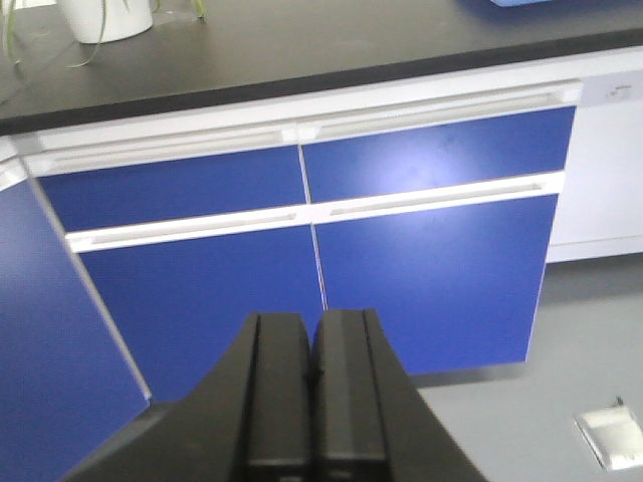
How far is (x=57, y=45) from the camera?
2.923 feet

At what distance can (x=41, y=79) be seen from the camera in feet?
2.42

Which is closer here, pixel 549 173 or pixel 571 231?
pixel 549 173

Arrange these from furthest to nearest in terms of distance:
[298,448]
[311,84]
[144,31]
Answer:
[144,31] → [311,84] → [298,448]

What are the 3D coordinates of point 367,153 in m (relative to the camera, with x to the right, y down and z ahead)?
(0.077, -0.100, 0.718)

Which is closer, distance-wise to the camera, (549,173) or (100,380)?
(549,173)

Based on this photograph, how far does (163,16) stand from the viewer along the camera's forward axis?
3.178ft

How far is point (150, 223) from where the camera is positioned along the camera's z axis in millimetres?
786

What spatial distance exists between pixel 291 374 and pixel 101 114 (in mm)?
638

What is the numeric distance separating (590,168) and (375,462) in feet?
4.08

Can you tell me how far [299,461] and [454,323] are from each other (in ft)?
3.02

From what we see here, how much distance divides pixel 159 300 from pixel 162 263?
8.5 cm

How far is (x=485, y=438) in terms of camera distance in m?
1.01

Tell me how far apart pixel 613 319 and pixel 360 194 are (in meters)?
0.82

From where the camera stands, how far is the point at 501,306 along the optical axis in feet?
3.01

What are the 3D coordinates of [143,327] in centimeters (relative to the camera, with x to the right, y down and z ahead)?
(-31.4, 19.4, 91.3)

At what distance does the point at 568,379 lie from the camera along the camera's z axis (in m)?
1.09

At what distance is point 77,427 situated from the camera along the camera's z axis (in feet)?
3.00

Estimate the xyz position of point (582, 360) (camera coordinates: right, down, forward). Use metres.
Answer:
(0.597, 0.309, 1.116)

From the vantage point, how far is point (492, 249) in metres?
0.83

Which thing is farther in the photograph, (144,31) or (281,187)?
(144,31)

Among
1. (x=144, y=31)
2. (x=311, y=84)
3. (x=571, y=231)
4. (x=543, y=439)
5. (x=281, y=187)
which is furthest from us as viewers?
(x=571, y=231)

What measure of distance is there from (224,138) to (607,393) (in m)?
0.95
